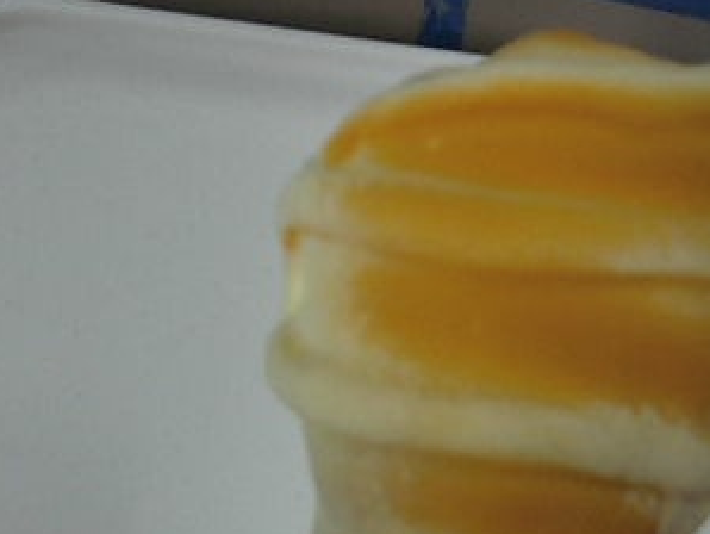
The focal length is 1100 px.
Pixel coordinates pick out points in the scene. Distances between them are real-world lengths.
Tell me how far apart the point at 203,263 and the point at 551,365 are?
13.5cm

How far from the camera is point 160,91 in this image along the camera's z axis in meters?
0.24

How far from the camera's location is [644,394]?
4.97 inches

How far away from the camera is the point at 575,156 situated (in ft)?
0.43

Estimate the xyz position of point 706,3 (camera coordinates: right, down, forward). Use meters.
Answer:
(0.080, -0.060, 0.243)

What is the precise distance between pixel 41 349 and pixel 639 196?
16.1 cm

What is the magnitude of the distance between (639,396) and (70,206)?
0.502ft

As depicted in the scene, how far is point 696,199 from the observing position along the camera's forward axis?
12.9 centimetres

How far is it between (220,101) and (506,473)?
0.449ft

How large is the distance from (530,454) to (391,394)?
0.02 metres

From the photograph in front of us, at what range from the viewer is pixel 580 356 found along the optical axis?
126 millimetres

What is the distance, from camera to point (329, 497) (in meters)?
0.14

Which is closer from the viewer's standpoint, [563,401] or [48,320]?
[563,401]

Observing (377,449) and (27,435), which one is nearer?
(377,449)

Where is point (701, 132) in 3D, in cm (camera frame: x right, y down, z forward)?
(4.2, -1.6, 13.2)

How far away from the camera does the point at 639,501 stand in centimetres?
12.8

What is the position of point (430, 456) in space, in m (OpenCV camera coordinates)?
(0.009, 0.022, 0.127)

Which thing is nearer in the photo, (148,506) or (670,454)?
(670,454)

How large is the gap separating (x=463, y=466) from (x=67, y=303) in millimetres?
144

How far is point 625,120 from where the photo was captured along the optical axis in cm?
13.1

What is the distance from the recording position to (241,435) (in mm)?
256
